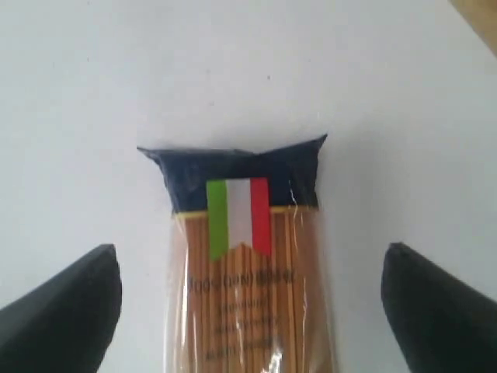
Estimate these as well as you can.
Query: How far forward until the jaws are level with the spaghetti packet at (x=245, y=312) (centimetres)? Reply in plain English.
Result: 3.8 centimetres.
Query: Up-down offset from the TCP line to the spaghetti packet, per the wrist camera (centimetres)? Reply in plain English.
Result: You need 5.0 centimetres down.
